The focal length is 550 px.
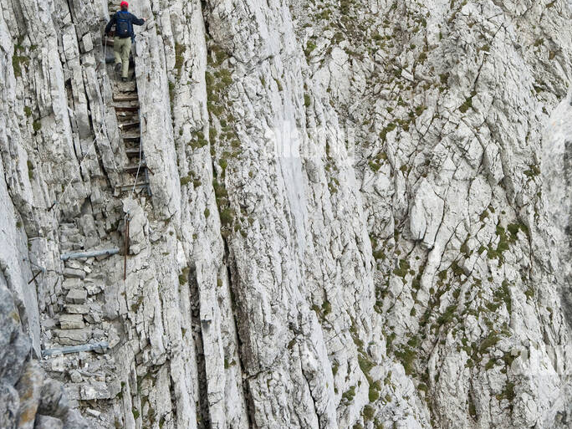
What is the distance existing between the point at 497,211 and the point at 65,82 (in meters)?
26.4

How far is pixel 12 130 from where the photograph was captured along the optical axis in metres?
20.5

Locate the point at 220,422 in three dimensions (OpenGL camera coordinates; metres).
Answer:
(-2.61, -8.38, -22.85)

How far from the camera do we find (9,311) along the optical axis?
1081 centimetres

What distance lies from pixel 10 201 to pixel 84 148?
4.16 m

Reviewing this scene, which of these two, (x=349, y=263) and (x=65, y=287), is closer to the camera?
(x=65, y=287)

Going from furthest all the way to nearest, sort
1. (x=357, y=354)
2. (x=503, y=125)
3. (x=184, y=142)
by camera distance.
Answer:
1. (x=503, y=125)
2. (x=357, y=354)
3. (x=184, y=142)

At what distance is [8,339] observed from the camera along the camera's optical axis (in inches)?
423

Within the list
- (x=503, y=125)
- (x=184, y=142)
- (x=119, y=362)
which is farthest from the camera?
(x=503, y=125)

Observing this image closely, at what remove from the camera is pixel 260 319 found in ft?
81.9

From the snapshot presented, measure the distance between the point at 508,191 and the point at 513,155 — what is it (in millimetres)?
2455

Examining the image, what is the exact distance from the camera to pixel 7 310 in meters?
10.7

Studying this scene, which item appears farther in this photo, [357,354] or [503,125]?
[503,125]

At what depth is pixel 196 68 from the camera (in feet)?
87.6

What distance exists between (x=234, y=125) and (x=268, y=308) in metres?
8.99

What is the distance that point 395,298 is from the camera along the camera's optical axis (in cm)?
3409

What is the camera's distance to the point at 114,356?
20.9 metres

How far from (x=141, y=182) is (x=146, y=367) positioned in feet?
24.4

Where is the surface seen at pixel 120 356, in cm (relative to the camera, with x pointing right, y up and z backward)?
(-608, -522, -2094)

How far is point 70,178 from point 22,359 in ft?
40.7

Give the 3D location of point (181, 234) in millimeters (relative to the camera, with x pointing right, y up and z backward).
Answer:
(-4384, -806, -23395)

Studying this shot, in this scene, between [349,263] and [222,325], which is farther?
[349,263]

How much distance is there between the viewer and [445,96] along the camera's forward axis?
37.0m
